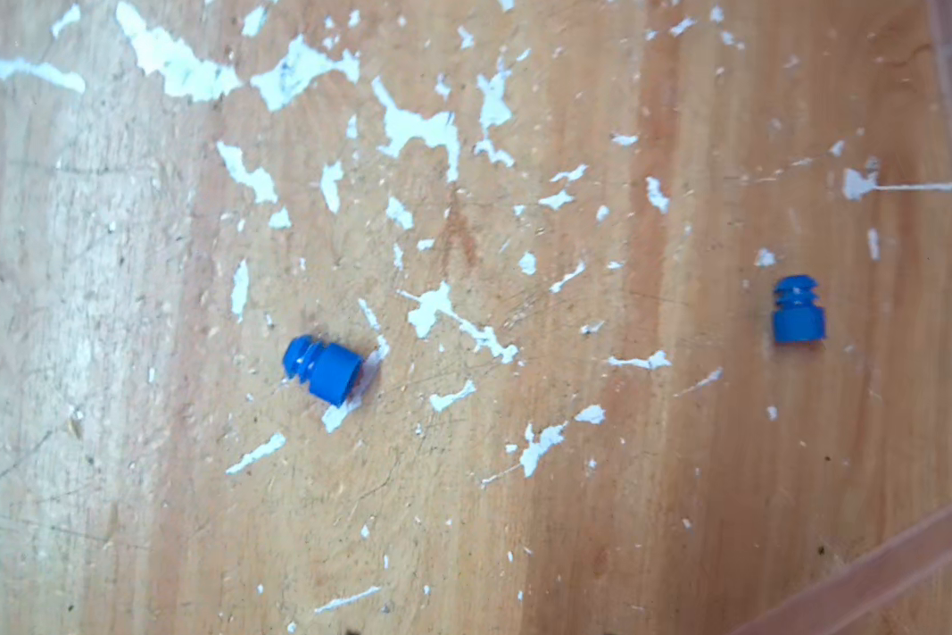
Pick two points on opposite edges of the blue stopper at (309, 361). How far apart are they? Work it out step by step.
Actual size ≈ 2.1 cm
Edge pixels: (286, 350), (353, 383)
Size in pixels = sqrt((353 - 286)^2 + (383 - 350)^2) = 75 px
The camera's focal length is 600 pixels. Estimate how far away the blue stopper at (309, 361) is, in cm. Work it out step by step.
Depth = focal length * actual size / size in pixels = 600 * 2.1 / 75 = 16.8 cm
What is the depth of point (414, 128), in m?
0.190
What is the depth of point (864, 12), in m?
0.214
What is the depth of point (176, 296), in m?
0.180
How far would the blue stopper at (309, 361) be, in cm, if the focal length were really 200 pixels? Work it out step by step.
Depth = focal length * actual size / size in pixels = 200 * 2.1 / 75 = 5.6 cm
